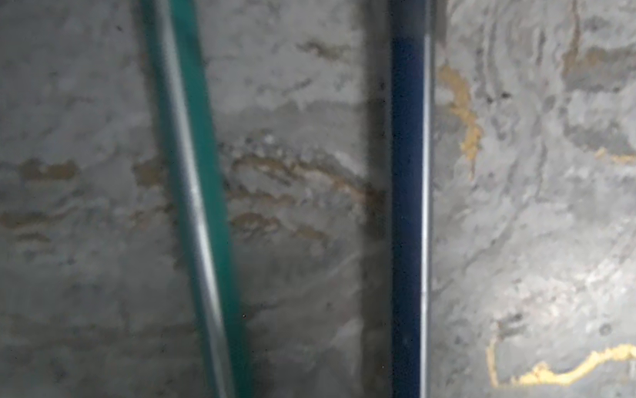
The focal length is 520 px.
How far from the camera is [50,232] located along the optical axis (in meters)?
0.090

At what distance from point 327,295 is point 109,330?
3.6cm

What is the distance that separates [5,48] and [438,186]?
0.067 meters

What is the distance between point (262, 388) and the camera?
91mm

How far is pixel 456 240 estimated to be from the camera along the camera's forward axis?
8.5 cm

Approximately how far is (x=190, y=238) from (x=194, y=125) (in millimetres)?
17

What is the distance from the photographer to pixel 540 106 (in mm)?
81

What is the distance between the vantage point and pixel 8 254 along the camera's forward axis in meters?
0.091

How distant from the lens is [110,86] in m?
0.087

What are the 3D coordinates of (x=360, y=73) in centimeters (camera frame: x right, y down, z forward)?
(0.7, -1.8, 8.3)

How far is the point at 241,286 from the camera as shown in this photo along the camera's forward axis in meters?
0.089

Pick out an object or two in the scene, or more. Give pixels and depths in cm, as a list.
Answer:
- blue pencil (409, 204): 7.9 cm

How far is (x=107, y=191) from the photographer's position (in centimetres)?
8.9

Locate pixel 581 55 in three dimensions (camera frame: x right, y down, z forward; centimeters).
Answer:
(4.3, -2.2, 7.9)

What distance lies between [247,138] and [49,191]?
0.103 feet
